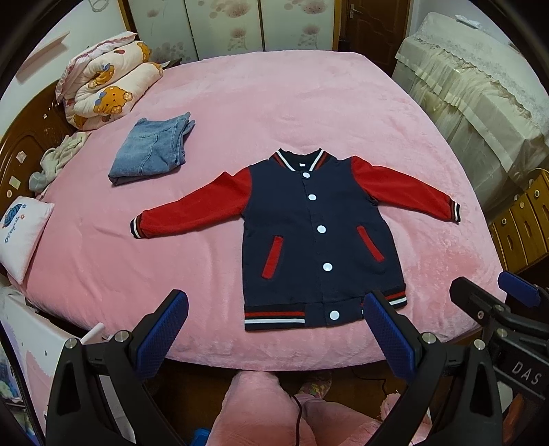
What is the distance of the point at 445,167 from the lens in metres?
0.47

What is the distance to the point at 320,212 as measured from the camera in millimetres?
422

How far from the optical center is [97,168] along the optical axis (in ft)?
1.97

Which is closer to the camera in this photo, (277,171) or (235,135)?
(277,171)

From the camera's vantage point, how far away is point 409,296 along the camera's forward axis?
0.34 metres

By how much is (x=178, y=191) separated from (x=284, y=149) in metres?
0.30

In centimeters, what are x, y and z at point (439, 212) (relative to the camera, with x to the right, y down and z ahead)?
(41.0, -4.8, 40.2)

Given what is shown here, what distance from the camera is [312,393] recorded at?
591mm

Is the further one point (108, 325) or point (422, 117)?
point (422, 117)

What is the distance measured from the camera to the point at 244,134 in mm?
577

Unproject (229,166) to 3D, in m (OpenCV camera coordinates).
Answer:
(-0.111, -0.168, 0.517)

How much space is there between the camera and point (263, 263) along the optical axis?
381 millimetres

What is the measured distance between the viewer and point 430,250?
1.210 feet

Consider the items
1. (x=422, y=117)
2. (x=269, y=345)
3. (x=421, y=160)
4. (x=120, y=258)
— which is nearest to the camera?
(x=269, y=345)

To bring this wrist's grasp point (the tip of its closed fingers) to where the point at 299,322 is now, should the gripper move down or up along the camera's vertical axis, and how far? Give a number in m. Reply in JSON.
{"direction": "down", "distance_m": 0.117}

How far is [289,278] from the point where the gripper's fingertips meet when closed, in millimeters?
240

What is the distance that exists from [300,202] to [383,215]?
186 millimetres

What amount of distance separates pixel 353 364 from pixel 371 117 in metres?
0.72

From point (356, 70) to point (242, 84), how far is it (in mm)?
627

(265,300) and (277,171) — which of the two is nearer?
(265,300)

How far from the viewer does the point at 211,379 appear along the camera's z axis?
0.72 meters

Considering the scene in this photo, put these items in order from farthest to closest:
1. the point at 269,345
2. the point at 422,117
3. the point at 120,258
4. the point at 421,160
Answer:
the point at 422,117 → the point at 421,160 → the point at 120,258 → the point at 269,345

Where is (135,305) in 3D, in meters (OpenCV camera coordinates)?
(-0.288, 0.155, 0.359)

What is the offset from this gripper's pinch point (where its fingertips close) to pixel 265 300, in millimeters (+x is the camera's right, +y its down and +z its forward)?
(-13, 81, 218)

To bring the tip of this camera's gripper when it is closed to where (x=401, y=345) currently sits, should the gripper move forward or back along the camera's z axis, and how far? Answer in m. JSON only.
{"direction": "back", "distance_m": 0.065}

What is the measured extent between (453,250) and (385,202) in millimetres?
210

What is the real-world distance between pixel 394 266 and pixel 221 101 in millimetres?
805
